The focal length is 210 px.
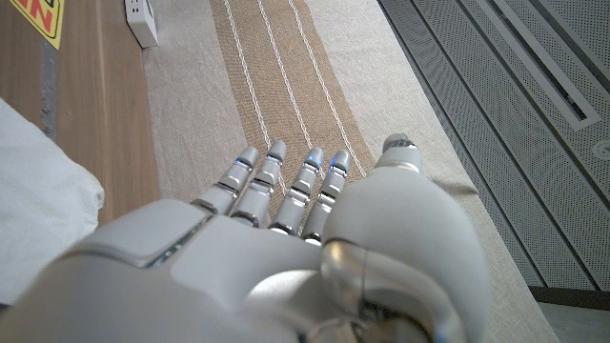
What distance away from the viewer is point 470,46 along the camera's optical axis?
3.809ft

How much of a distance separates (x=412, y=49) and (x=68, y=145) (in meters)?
1.723

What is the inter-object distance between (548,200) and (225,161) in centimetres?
145.6

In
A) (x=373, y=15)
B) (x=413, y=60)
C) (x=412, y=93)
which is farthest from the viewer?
(x=413, y=60)

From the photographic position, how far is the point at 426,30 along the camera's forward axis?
134.0cm

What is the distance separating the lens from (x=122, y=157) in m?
0.378

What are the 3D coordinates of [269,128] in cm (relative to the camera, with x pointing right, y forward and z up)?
(-11.1, 58.6, 13.0)

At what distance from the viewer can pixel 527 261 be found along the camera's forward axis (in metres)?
1.156

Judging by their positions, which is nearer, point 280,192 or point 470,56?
point 280,192

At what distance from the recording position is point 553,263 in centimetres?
106.2

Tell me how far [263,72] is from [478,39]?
1.207 meters

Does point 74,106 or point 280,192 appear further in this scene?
point 280,192

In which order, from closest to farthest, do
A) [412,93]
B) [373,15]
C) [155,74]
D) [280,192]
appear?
[280,192]
[155,74]
[412,93]
[373,15]

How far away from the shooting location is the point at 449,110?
1319 millimetres

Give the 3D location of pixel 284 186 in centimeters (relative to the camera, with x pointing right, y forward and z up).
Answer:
(-6.3, 54.0, -1.8)

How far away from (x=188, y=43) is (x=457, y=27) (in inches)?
54.77

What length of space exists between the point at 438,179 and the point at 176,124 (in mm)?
729

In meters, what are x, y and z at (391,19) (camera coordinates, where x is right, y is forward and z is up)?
(0.597, 1.543, 1.073)

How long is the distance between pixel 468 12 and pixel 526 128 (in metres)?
0.640

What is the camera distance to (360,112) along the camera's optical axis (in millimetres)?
646

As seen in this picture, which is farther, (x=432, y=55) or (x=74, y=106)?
(x=432, y=55)

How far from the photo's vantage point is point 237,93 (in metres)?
0.605

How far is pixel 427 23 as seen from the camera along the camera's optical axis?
132.8 centimetres
